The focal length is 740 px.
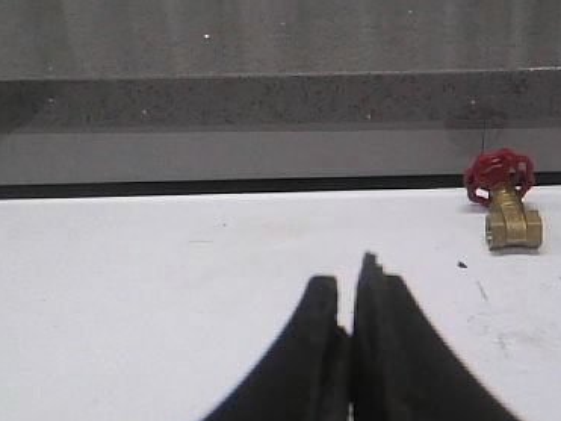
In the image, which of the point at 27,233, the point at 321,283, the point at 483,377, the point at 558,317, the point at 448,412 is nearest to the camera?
the point at 448,412

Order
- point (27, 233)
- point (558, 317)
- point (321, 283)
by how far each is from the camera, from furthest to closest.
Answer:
point (27, 233), point (558, 317), point (321, 283)

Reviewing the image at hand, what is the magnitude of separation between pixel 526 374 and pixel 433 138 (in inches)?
9.00

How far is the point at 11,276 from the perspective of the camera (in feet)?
1.65

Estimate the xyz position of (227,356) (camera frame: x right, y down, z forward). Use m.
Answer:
(-0.028, 0.078, 0.414)

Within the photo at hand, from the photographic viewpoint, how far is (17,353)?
0.43 meters

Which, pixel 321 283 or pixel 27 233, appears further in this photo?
pixel 27 233

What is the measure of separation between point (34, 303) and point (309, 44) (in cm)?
28.9

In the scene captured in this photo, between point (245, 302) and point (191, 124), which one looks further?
point (191, 124)

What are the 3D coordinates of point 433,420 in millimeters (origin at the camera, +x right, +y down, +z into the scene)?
(16, 22, 78)

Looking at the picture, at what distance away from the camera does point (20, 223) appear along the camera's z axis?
56.7 cm

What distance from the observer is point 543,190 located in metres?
0.56

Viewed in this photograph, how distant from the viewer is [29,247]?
535 millimetres

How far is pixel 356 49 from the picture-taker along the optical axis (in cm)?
58.7

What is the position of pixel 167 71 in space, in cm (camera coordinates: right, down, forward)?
(-8.4, -10.3, 55.6)

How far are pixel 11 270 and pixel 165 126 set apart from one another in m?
0.15

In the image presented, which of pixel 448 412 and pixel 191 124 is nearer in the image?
pixel 448 412

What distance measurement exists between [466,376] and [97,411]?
0.33 meters

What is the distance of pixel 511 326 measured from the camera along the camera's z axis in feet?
1.36

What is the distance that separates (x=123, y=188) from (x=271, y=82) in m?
0.15

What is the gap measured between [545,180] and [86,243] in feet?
1.14

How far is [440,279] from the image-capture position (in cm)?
46.1

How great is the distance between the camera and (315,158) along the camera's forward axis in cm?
57.6
